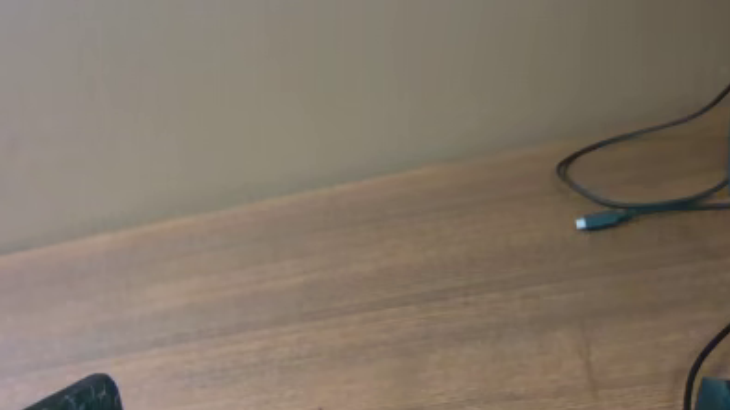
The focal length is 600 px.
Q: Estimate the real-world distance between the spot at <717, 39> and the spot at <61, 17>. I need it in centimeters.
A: 64.2cm
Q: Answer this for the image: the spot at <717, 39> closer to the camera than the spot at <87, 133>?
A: yes
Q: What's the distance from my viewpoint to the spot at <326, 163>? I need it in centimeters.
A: 65.1cm
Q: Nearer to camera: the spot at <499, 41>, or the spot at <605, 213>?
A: the spot at <605, 213>
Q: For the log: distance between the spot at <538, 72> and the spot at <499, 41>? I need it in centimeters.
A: 5.1cm
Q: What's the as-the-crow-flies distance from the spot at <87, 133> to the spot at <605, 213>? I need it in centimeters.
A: 52.6cm
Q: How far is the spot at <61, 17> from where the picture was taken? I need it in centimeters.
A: 60.0cm
